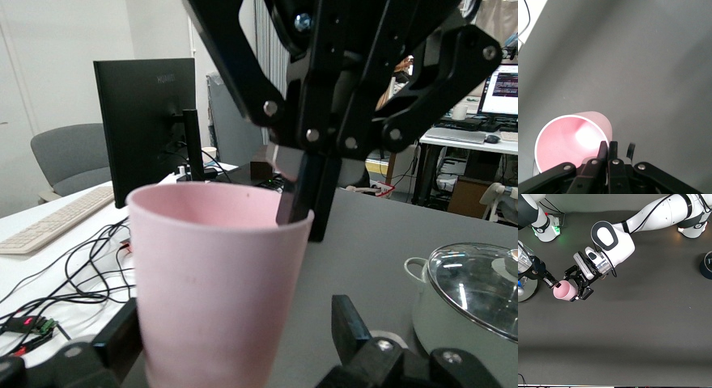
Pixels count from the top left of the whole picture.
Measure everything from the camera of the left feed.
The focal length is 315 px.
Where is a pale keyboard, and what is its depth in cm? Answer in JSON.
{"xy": [56, 226], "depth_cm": 90.7}
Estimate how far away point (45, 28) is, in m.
1.870
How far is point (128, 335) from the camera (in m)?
0.130
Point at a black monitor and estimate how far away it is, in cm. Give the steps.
Location: (146, 129)
Edge pixels: (143, 59), (161, 178)
Size in the image = √((161 - 143)² + (178 - 59)²) = 120 px
Actual size ≈ 31.1 cm
Distance = focal length · actual size / size in the image = 315 · 31.1 / 120 = 81.6 cm
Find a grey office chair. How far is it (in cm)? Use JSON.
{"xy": [69, 157], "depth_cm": 162.4}
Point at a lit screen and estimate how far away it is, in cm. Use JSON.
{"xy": [502, 93], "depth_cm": 198.8}
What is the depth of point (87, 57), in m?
2.100
